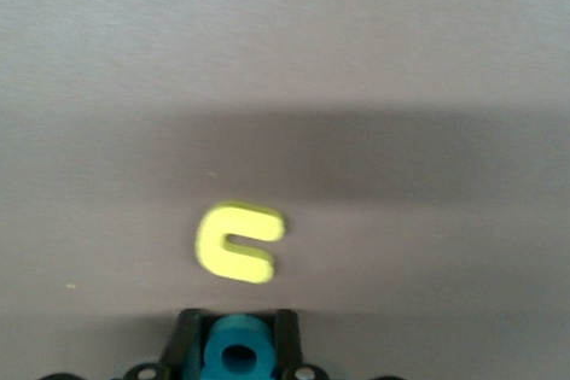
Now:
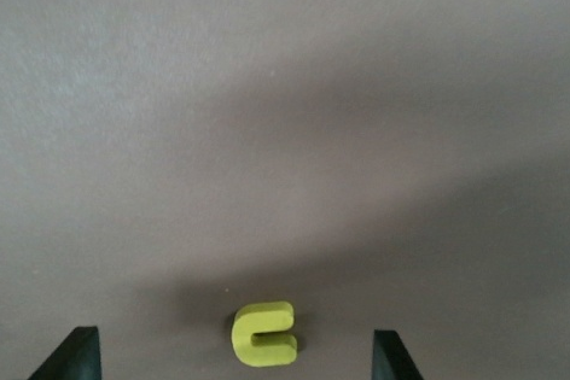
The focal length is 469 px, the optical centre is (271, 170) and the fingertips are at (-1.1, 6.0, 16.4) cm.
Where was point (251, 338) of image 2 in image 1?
[222, 238]
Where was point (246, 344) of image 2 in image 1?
[214, 243]
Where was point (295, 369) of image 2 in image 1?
[258, 294]
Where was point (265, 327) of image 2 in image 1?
[242, 230]
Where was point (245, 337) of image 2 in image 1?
[215, 234]
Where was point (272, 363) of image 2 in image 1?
[237, 277]
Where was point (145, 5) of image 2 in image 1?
out of view
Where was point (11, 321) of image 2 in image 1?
out of view
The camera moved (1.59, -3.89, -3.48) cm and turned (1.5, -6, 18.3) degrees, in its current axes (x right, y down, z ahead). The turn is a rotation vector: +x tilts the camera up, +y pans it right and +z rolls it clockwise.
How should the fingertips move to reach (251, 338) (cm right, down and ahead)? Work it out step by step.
Same point in image 1: (222, 238)
Lens distortion: small
Corrected for the turn = (222, 238) rotated by (-1.5, 6, -18.3) degrees = (296, 254)
Disparity in y = 254 - 338 = -84 px
Pixels from centre = 254 - 170 = 84 px
Depth = (focal length * move down - pixels from centre * move ahead) / disparity = (469 * (-3.89) - 84 * (-3.48)) / (-84) = (-1824.41 - (-292.32)) / (-84) = -1532.09 / (-84) = 18.2 cm
Right of the camera = (x - centre x) * depth / focal length = (251 - 271) * 18.2 / 469 = -0.8 cm
Down from the camera = (y - centre y) * depth / focal length = (338 - 170) * 18.2 / 469 = 6.5 cm
Offset = (right, down, depth) - fingertips = (-0.8, 6.5, 18.2) - (-1.1, 6.0, 16.4) = (0.3, 0.5, 1.8) cm
Between the fingers? no
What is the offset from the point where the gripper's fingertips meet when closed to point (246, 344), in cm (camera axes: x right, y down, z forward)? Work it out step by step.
Same point in image 1: (214, 243)
Lens distortion: small
Corrected for the turn = (214, 243) rotated by (-1.5, 6, -18.3) degrees = (290, 262)
Disparity in y = 262 - 344 = -82 px
Pixels from centre = 262 - 170 = 92 px
Depth = (focal length * move down - pixels from centre * move ahead) / disparity = (469 * (-3.89) - 92 * (-3.48)) / (-82) = (-1824.41 - (-320.16)) / (-82) = -1504.25 / (-82) = 18.3 cm
Right of the camera = (x - centre x) * depth / focal length = (246 - 271) * 18.3 / 469 = -1.0 cm
Down from the camera = (y - centre y) * depth / focal length = (344 - 170) * 18.3 / 469 = 6.8 cm
Offset = (right, down, depth) - fingertips = (-1.0, 6.8, 18.3) - (-1.1, 6.0, 16.4) = (0.1, 0.8, 1.9) cm
Between the fingers? no
